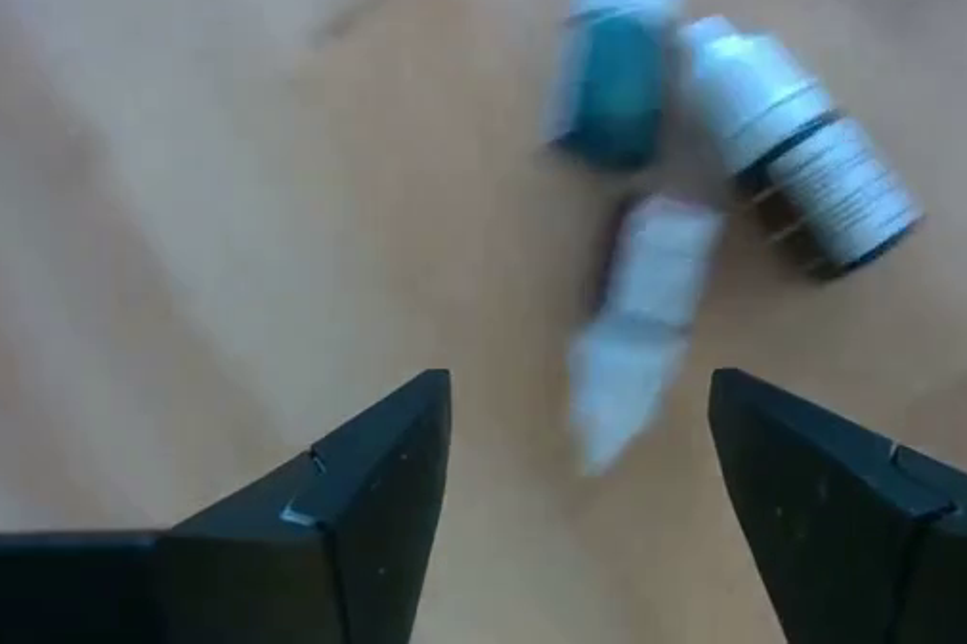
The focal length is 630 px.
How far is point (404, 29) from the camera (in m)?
0.129
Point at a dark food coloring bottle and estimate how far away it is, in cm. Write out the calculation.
Pixel: (838, 211)
Edge pixels: (700, 21), (871, 258)
Size in pixels = √((871 − 700)² + (258 − 21)²) = 292 px
Actual size ≈ 4.9 cm
Depth = focal length × actual size / size in pixels = 630 × 4.9 / 292 = 10.6 cm
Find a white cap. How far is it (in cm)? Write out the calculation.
Pixel: (753, 92)
Edge pixels: (696, 110), (784, 49)
Size in pixels = √((784 − 696)² + (110 − 49)²) = 107 px
Actual size ≈ 1.8 cm
Depth = focal length × actual size / size in pixels = 630 × 1.8 / 107 = 10.6 cm
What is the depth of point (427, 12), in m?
0.128
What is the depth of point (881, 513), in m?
0.062
